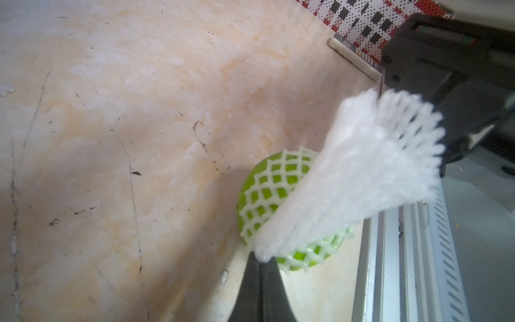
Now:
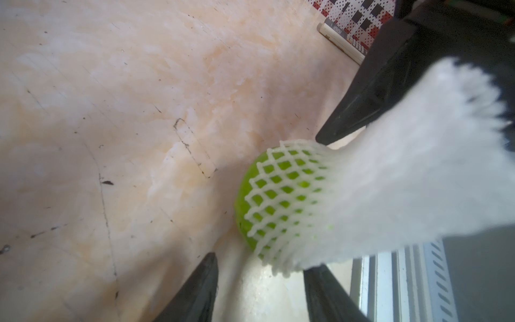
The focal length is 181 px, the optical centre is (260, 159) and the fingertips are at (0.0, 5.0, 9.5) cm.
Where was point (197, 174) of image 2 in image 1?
[212, 170]
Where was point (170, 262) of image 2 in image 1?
[186, 246]
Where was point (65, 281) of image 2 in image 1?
[99, 253]
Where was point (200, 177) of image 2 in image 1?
[214, 173]
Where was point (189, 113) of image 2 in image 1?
[206, 116]
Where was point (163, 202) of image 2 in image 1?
[182, 193]
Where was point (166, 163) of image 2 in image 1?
[185, 159]
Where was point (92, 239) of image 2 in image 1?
[122, 219]
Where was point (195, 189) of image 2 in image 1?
[210, 183]
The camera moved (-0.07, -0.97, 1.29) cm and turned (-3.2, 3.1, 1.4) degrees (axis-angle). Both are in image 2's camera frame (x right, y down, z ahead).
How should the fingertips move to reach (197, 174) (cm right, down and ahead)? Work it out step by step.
Same point in image 1: (212, 170)
Lens distortion: small
Without the rotation = (212, 170) rotated by (3.2, -3.1, -1.4) degrees = (202, 161)
Parallax in y = 161 - 174 = -13 px
Pixels from centre = 161 - 159 = 2 px
Depth = (focal length * move down - pixels from centre * move ahead) / parallax = (181 * (-0.97) - 2 * 1.29) / (-13) = (-175.57 - 2.58) / (-13) = -178.15 / (-13) = 13.7 cm
Right of the camera = (x - centre x) * depth / focal length = (197 - 260) * 13.7 / 181 = -4.8 cm
Down from the camera = (y - centre y) * depth / focal length = (174 - 159) * 13.7 / 181 = 1.1 cm
Offset = (right, down, depth) - fingertips = (-4.8, 1.1, 13.7) - (0.0, 5.0, 9.5) = (-4.8, -3.9, 4.2) cm
Between the fingers? no
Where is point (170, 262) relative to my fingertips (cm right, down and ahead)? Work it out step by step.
Same point in image 1: (186, 246)
Lens distortion: small
Without the rotation = (186, 246) rotated by (3.2, -3.1, -1.4) degrees = (178, 238)
Parallax in y = 238 - 262 = -24 px
Pixels from centre = 238 - 159 = 79 px
Depth = (focal length * move down - pixels from centre * move ahead) / parallax = (181 * (-0.97) - 79 * 1.29) / (-24) = (-175.57 - 101.91) / (-24) = -277.48 / (-24) = 11.6 cm
Right of the camera ~ -5.8 cm
Down from the camera ~ 6.2 cm
Offset = (right, down, depth) - fingertips = (-5.8, 6.2, 11.6) - (0.0, 5.0, 9.5) = (-5.8, 1.2, 2.1) cm
Between the fingers? no
